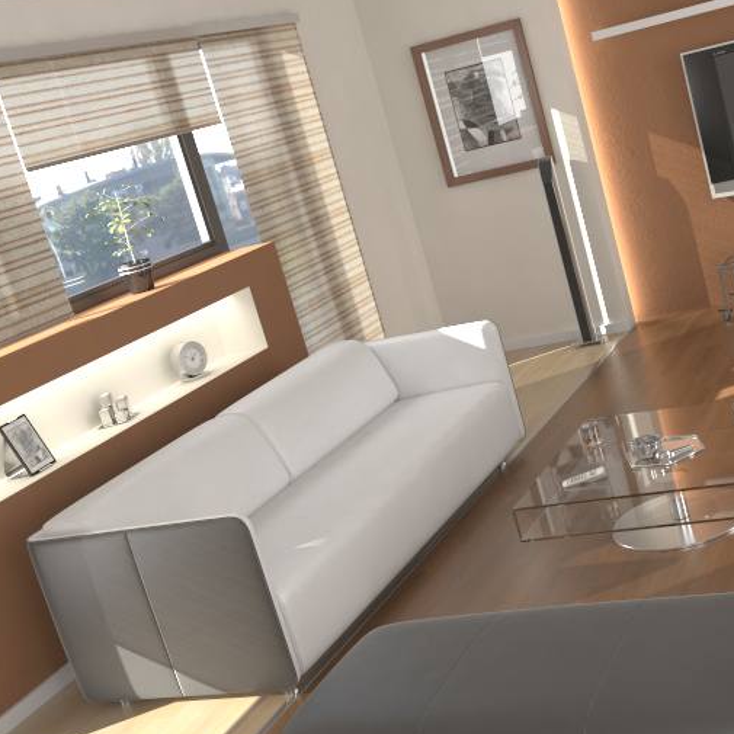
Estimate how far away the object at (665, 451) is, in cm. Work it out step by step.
Edge pixels: (629, 450), (703, 449)
Physical size ≈ 26.8 cm
Size in pixels = sqrt((703 - 629)^2 + (450 - 449)^2) = 74 px
Focal length ≈ 1290 px
Depth = focal length * physical size / size in pixels = 1290 * 26.8 / 74 = 467.2 cm
